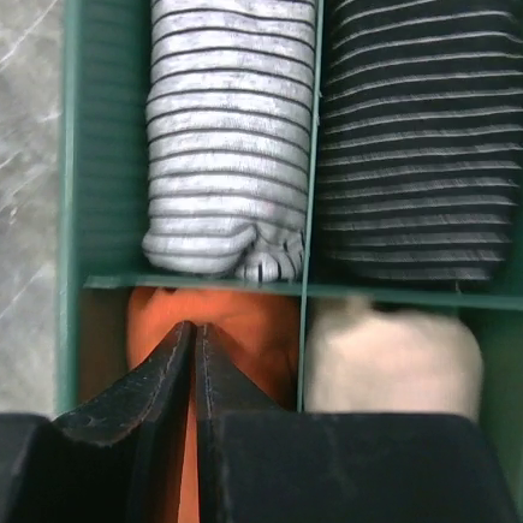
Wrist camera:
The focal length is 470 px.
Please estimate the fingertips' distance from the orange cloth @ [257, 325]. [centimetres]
approx. 2.2cm
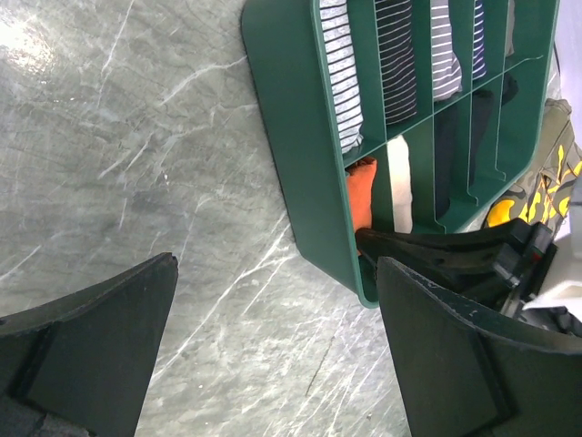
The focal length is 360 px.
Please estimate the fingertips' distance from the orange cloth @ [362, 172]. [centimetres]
approx. 12.1cm
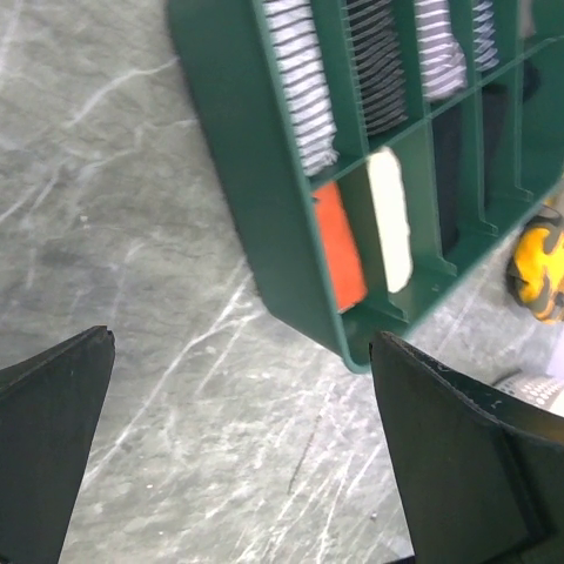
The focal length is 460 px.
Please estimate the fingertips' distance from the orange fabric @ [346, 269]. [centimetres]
approx. 15.4cm
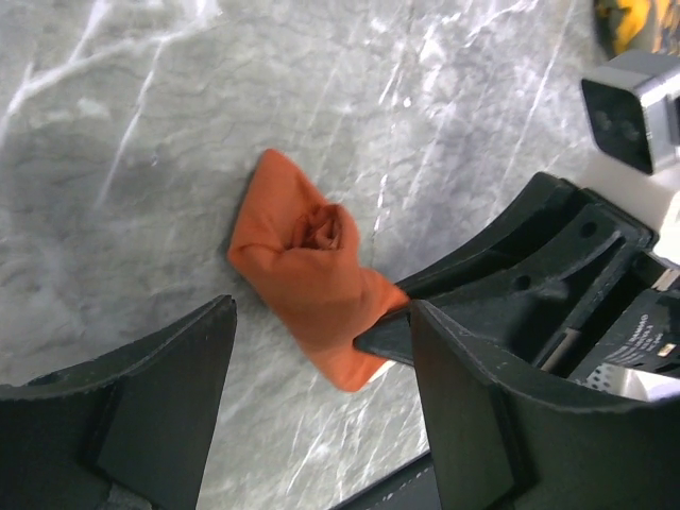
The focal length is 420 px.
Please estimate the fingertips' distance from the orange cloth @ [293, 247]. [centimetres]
approx. 4.0cm
